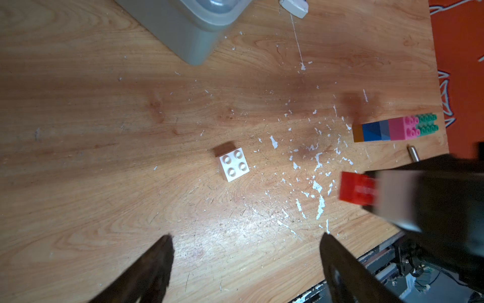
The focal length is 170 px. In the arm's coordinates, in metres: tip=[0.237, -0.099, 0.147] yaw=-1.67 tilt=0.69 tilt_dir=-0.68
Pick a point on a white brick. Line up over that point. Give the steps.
White brick: pixel (234, 163)
Going straight down, the gripper lands at: (202, 198)
Error right in the image ≈ 0.035 m
Error up in the image ≈ 0.042 m
Image right, in the arm's axes = (cos(yaw), sin(yaw)) = (cos(-1.67), sin(-1.67)) = (-0.099, -0.995)
Image up, in the arm's axes = (-sin(yaw), cos(yaw)) = (0.995, -0.099)
Move = error right × image right + error up × image up = 0.035 × (-0.099, -0.995) + 0.042 × (0.995, -0.099) = (0.038, -0.039) m
Goal = tip + move = (0.237, -0.099) + (0.038, -0.039) = (0.275, -0.138) m
Distance to move = √(0.038² + (-0.039)²) = 0.054 m
Lined up already (within 0.02 m)? 0.054 ≥ 0.02, so no
